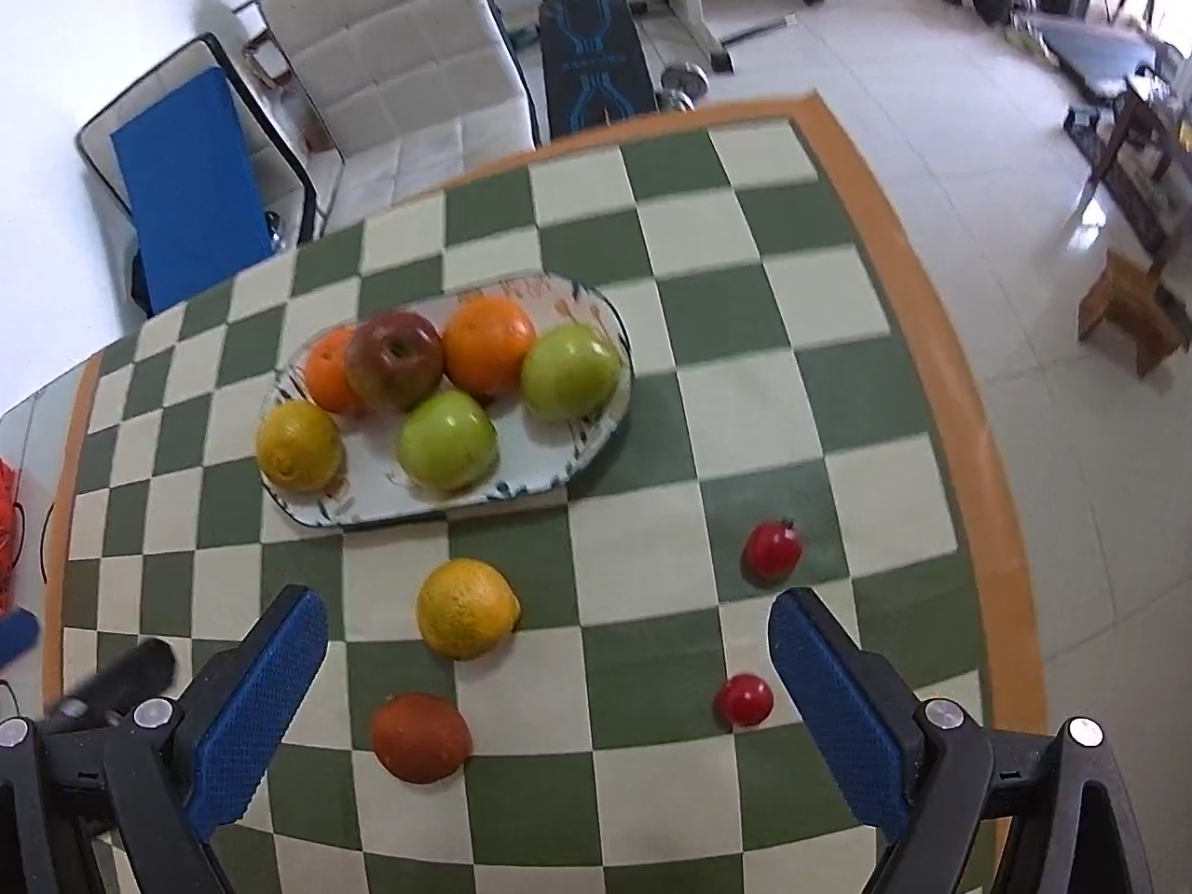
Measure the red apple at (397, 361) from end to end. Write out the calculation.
Physical size ~ 6.0 cm
Edge pixels: (344, 361), (444, 361)
Size in pixels = 444 - 344 = 100 px
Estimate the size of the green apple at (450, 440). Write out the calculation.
Physical size ~ 5.7 cm
Edge pixels: (407, 473), (486, 414)
Size in pixels = sqrt((486 - 407)**2 + (473 - 414)**2) = 99 px
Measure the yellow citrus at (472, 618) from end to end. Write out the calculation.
Physical size ~ 5.1 cm
Edge pixels: (429, 575), (497, 643)
Size in pixels = sqrt((497 - 429)**2 + (643 - 575)**2) = 96 px
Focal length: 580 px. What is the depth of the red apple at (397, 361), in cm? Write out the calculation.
Distance = focal length * physical size / size in pixels = 580 * 6.0 / 100 = 34.8 cm
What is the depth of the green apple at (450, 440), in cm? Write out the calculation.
Distance = focal length * physical size / size in pixels = 580 * 5.7 / 99 = 33.4 cm
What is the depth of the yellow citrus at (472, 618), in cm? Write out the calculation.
Distance = focal length * physical size / size in pixels = 580 * 5.1 / 96 = 30.8 cm
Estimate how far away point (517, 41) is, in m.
1.717
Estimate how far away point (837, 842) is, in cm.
23.0
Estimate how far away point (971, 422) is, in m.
0.294
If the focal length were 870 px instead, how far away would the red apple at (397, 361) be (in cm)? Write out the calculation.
Distance = focal length * physical size / size in pixels = 870 * 6.0 / 100 = 52.2 cm
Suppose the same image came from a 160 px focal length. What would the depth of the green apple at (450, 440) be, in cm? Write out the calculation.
Distance = focal length * physical size / size in pixels = 160 * 5.7 / 99 = 9.2 cm
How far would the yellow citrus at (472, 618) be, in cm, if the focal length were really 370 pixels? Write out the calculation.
Distance = focal length * physical size / size in pixels = 370 * 5.1 / 96 = 19.7 cm
